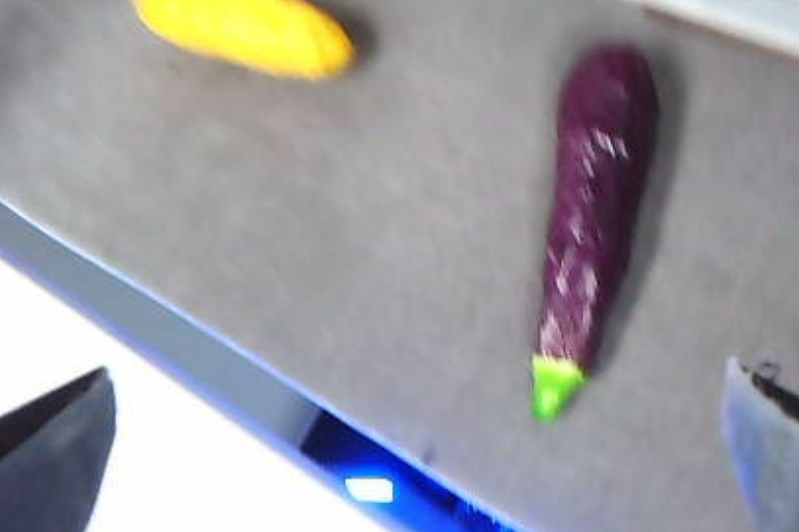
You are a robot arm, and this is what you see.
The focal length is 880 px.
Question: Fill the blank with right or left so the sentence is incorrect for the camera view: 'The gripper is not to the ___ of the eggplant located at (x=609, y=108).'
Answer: Left.

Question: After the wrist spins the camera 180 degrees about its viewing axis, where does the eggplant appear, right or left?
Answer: Left.

